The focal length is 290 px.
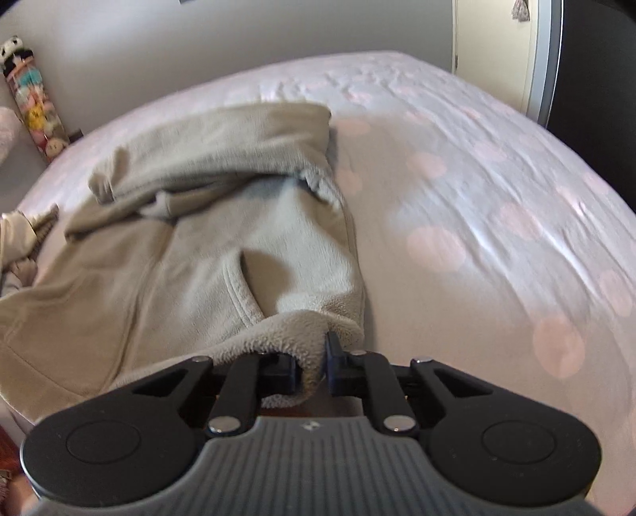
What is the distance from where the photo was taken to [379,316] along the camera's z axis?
0.920ft

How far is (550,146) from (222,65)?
1958 mm

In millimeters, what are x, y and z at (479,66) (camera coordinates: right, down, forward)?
(1211, -1462, 1551)

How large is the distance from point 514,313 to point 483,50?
219.1cm

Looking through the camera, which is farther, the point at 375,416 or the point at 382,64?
the point at 382,64

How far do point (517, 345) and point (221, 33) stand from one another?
2.165 meters

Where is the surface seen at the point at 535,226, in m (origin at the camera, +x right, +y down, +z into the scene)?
(0.304, -0.056, 0.322)

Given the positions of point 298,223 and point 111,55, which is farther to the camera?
point 111,55

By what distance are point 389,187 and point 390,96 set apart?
400 millimetres

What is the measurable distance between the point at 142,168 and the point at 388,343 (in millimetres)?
477

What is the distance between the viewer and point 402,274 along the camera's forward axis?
307mm

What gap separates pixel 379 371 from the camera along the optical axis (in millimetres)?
85

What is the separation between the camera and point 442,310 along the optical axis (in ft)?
0.894

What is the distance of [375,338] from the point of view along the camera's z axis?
267 mm

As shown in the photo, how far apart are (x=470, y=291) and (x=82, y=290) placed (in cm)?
50.7

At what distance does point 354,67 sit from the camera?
0.886m

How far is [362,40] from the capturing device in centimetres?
163.7

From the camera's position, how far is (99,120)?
5.300ft

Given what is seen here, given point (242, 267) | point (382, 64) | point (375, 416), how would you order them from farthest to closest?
point (382, 64), point (242, 267), point (375, 416)

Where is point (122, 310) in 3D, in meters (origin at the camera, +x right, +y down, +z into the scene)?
(-0.237, 0.053, 0.313)

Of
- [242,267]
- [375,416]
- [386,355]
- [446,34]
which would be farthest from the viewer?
[446,34]

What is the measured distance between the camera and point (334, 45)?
1.641m

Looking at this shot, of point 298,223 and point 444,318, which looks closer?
point 444,318
